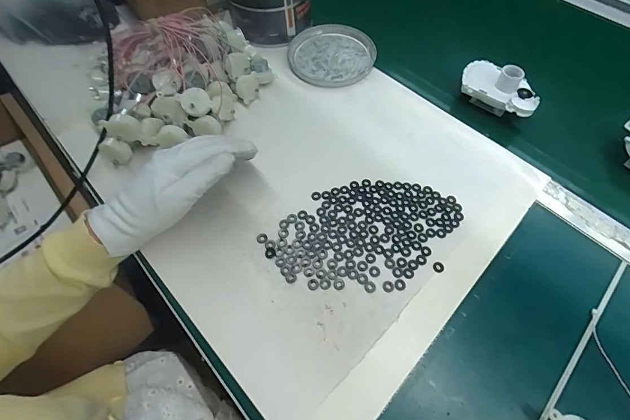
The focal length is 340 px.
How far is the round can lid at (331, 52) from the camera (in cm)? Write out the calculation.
Edge pixels: (287, 55), (376, 55)
True size ≈ 13.9 cm
Size in pixels = 376 - 287 = 89 px
Depth = focal length × true size / size in pixels = 340 × 13.9 / 89 = 53.1 cm
